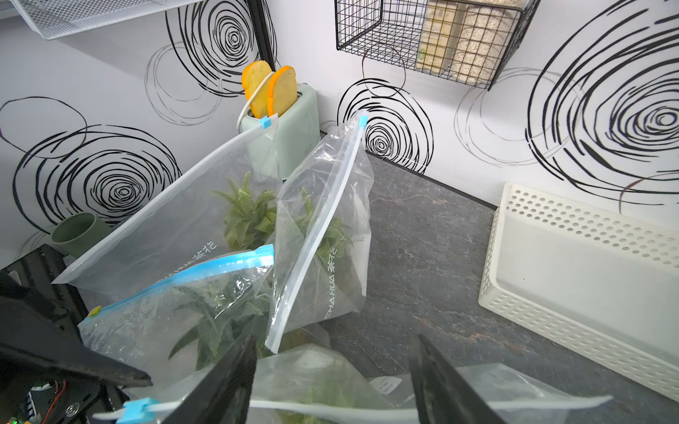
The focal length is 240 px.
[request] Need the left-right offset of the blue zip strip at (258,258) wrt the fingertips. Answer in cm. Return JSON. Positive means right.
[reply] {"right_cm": -6}
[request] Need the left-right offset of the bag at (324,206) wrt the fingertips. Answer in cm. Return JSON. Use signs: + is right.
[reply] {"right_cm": -1}
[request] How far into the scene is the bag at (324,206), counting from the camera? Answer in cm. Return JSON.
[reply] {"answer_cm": 25}
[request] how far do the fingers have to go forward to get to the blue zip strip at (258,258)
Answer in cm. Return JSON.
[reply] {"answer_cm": 9}
